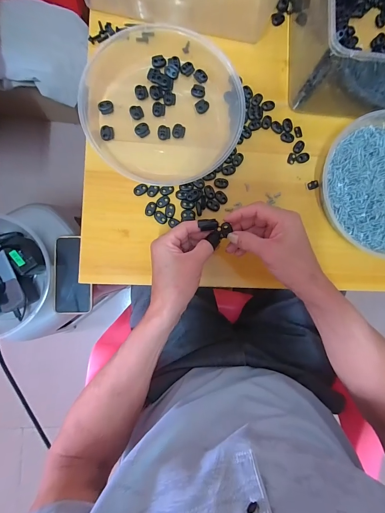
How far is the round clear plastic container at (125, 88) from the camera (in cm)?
38.9
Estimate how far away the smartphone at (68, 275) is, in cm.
59.9
